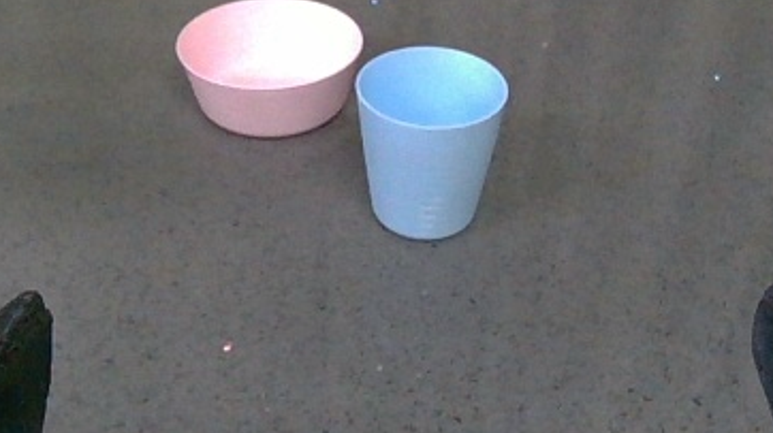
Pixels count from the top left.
How far would my fingertips travel in a straight line to get to the cup at (x=430, y=101) in cm? Tell me briefly.
Distance from the fingertips to the cup at (x=430, y=101): 37.9 cm.
